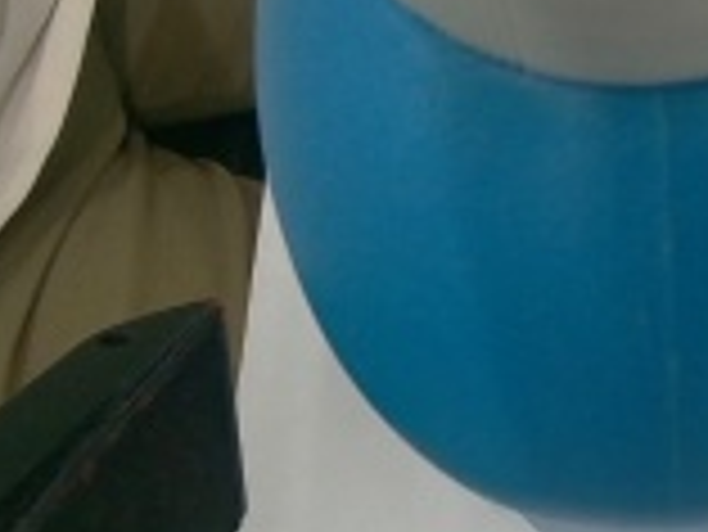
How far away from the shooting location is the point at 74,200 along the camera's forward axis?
393 mm

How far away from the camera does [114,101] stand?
1.415ft

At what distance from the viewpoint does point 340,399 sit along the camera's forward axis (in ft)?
0.761

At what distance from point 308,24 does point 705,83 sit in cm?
2.3

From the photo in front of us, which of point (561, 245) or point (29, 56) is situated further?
point (29, 56)

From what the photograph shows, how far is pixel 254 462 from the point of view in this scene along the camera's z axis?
0.234 m

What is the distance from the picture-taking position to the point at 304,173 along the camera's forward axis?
5.9 centimetres

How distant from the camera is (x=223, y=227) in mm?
396

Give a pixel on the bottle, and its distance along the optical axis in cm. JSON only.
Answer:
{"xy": [656, 290], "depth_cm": 4.8}

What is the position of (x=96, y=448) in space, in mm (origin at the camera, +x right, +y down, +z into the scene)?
(-18, 13, 76)

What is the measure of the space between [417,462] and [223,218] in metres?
0.197

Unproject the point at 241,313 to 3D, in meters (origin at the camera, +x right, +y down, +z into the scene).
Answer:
(-0.038, 0.017, 0.370)

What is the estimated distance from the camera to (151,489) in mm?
83

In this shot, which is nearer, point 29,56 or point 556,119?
point 556,119

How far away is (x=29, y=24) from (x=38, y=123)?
0.123 ft

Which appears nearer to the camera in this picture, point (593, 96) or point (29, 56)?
point (593, 96)

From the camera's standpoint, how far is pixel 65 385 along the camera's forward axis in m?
0.084
